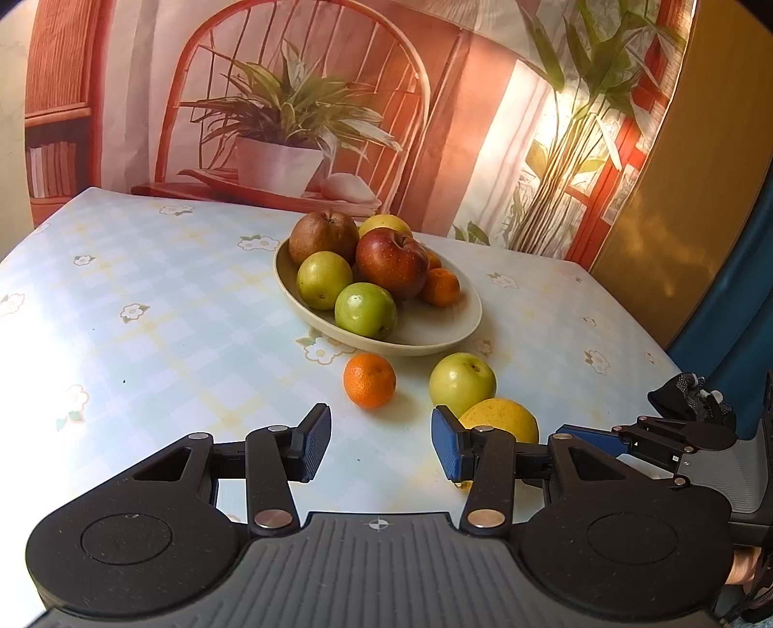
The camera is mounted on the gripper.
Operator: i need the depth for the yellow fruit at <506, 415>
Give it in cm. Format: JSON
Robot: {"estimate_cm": 19.5}
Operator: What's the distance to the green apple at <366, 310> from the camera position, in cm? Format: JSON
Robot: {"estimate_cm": 25.1}
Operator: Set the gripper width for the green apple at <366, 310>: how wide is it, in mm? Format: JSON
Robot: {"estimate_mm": 46}
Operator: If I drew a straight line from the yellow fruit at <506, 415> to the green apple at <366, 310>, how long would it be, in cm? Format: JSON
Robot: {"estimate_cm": 11.7}
